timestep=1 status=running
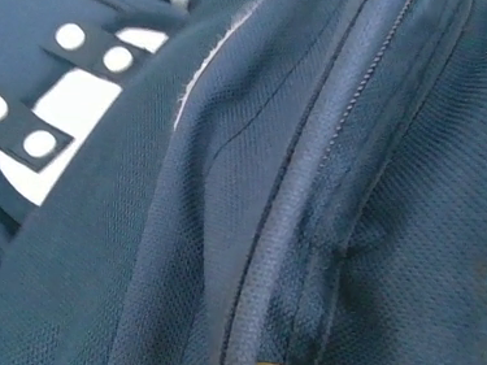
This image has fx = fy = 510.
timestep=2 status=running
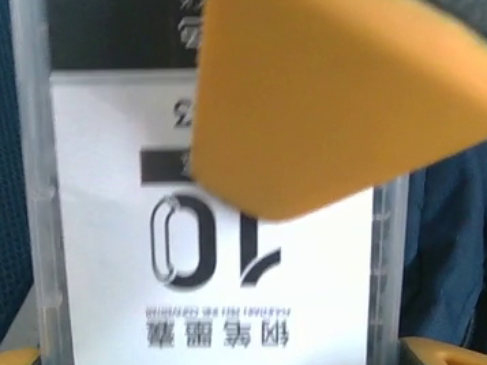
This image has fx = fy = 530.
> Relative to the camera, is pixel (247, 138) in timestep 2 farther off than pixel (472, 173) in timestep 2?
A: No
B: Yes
A
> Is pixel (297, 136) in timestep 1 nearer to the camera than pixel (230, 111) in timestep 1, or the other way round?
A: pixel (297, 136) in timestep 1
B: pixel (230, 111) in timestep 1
A
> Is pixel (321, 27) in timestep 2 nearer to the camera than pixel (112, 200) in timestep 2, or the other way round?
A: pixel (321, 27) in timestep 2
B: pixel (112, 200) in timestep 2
A
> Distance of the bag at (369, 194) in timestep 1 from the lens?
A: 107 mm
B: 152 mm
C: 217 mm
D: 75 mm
A
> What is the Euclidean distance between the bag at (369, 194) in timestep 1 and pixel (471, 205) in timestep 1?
20 mm
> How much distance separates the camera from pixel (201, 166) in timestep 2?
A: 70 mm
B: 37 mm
A
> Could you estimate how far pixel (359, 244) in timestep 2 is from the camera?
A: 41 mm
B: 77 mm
B
